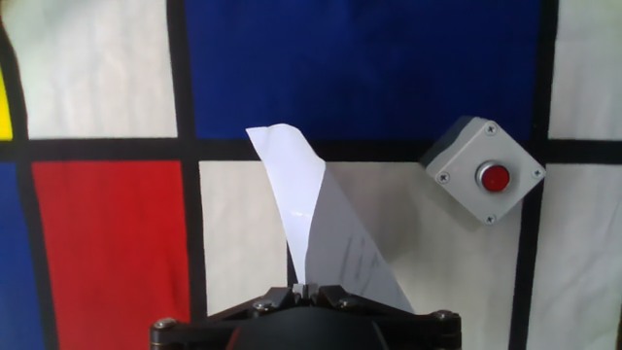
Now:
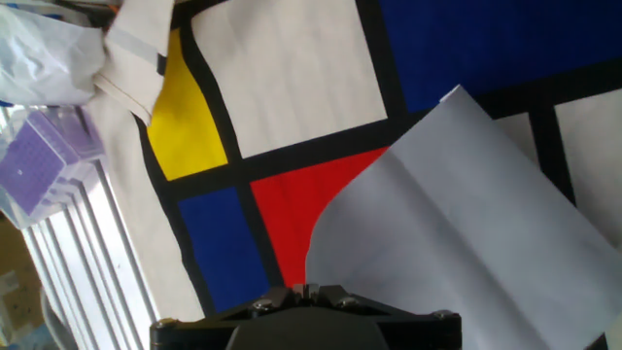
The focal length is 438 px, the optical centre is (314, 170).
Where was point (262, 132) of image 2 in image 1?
[55, 119]
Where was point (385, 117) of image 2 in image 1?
[175, 136]
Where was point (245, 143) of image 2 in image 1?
[35, 125]
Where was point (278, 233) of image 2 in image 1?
[52, 218]
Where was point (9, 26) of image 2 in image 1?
out of view
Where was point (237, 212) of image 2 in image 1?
[13, 189]
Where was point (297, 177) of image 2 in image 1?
[83, 169]
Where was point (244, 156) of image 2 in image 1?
[31, 136]
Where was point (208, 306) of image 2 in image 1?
out of view
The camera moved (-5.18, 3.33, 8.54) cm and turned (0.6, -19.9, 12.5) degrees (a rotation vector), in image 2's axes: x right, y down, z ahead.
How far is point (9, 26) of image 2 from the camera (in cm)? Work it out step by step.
In image 1: out of view, so can't triangulate
Estimated depth ≈ 43.2 cm
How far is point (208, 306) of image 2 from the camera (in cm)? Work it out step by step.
In image 1: out of view, so can't triangulate
Estimated depth ≈ 54.0 cm
